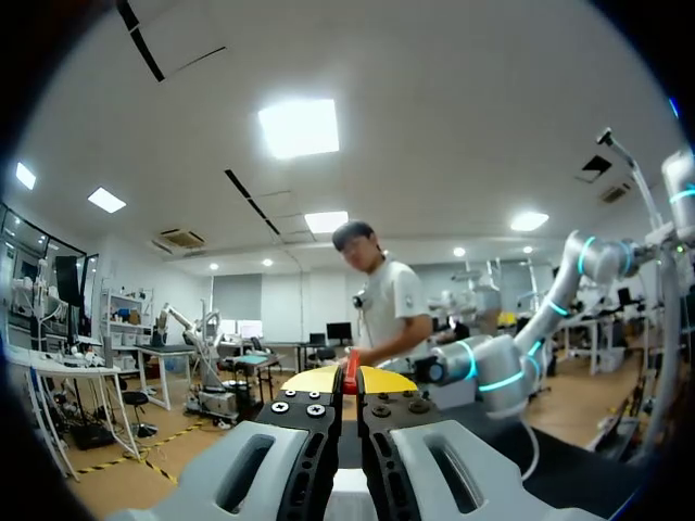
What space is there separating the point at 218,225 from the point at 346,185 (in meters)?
2.057

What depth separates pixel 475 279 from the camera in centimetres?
247.1

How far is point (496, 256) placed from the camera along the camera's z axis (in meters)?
4.960

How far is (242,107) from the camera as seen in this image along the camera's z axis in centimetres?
127.0

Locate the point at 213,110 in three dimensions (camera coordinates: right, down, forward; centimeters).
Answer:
(-106.4, -121.0, 120.1)

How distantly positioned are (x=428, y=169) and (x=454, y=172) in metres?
0.316

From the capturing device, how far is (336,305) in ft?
16.766

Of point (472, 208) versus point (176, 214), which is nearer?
point (176, 214)

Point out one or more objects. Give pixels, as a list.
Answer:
- red tape [350, 375]

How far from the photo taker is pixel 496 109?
1268 millimetres

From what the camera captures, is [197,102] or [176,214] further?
[176,214]

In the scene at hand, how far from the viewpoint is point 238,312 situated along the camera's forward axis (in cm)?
523.2

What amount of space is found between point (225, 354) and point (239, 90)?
5.523m

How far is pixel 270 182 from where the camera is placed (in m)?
2.268

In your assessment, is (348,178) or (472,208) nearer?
(348,178)

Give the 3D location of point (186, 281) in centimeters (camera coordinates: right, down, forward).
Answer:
(-402.8, 32.4, 451.2)

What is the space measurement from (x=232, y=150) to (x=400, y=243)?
121.82 inches

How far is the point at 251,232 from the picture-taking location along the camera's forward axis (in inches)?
134.12
